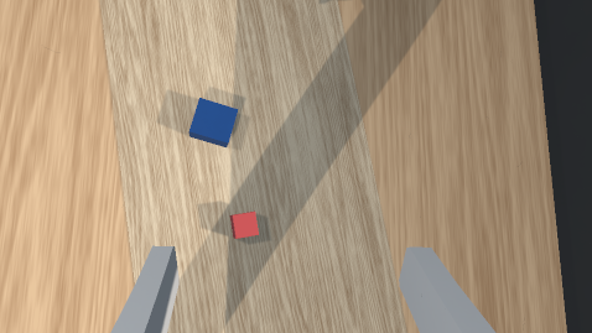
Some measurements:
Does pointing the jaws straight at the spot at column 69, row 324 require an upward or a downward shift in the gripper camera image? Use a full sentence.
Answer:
To point straight at the spot at column 69, row 324, the robot's hand shifts in its camera picture down.
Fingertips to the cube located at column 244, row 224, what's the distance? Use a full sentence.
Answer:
The Euclidean distance from the gripper fingertips to the cube located at column 244, row 224 is 284 millimeters.
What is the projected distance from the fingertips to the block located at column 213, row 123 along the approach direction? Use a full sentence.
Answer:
Moving straight along its axis, the tool tip reaches the level of the block located at column 213, row 123 after 297 millimeters.
